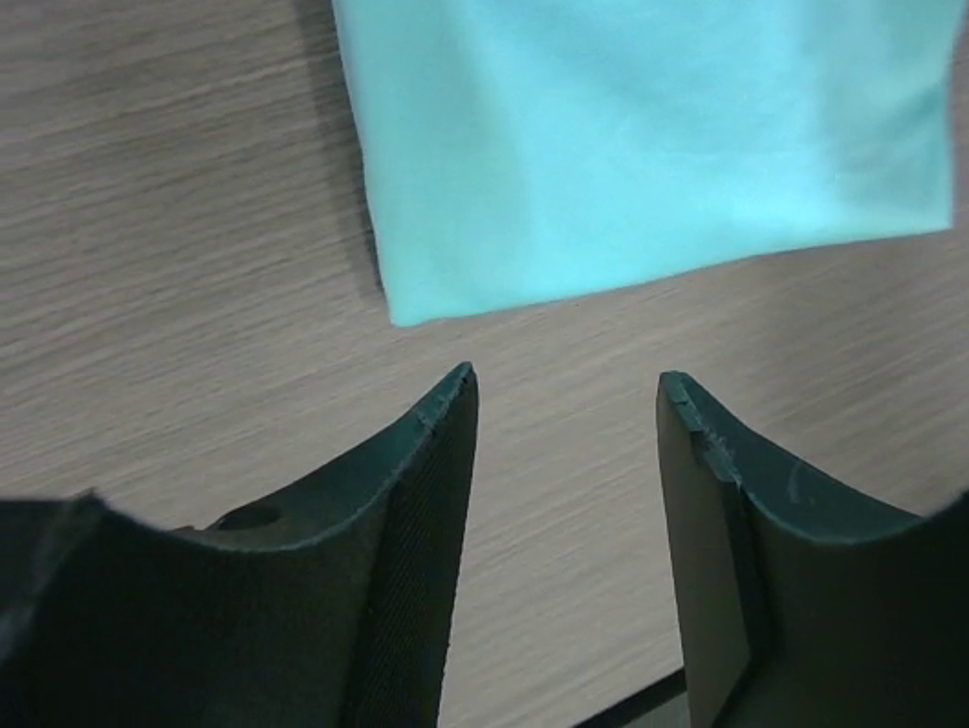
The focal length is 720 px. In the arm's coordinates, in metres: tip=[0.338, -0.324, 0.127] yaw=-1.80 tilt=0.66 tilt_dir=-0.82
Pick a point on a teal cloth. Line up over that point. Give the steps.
Teal cloth: at (636, 66)
Where the gripper would land: (457, 256)
Offset right in the picture ≈ 0.062 m
Offset up in the picture ≈ 0.057 m
Picture right, in the arm's axes = (cos(yaw), sin(yaw)) = (cos(-1.80), sin(-1.80)) = (-0.227, -0.974)
Picture up, in the arm's axes = (-sin(yaw), cos(yaw)) = (0.974, -0.227)
Move = offset right × picture right + offset up × picture up = 0.062 × (-0.227, -0.974) + 0.057 × (0.974, -0.227) = (0.041, -0.073) m
New position = tip + move = (0.338, -0.324) + (0.041, -0.073) = (0.379, -0.397) m
Length of the move = √(0.041² + (-0.073)²) = 0.084 m
Lined up to begin with (within 0.02 m)? 0.084 ≥ 0.02, so no
